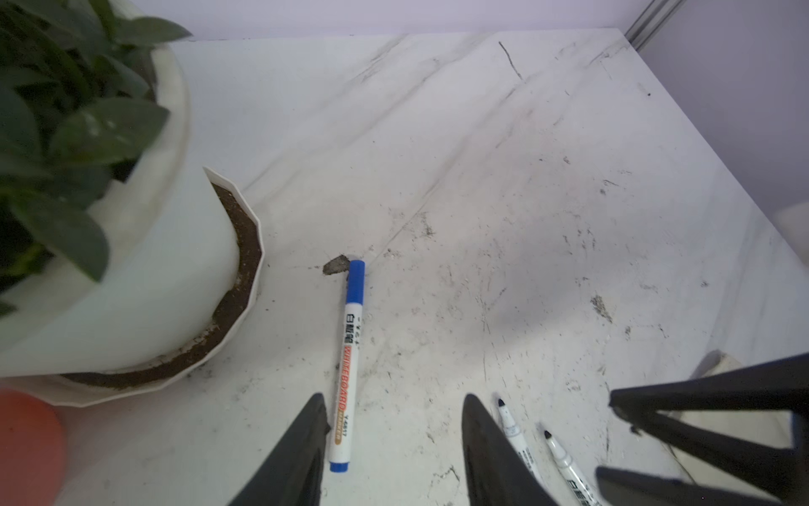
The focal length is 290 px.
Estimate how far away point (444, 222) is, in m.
0.282
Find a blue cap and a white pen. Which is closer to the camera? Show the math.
Blue cap: pixel (358, 266), depth ~ 23.6 cm
White pen: pixel (571, 473), depth ~ 21.3 cm
Compare the depths: 21.3 < 23.6
Closer: white pen
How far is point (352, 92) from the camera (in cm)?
31.8
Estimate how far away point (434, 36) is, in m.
0.384
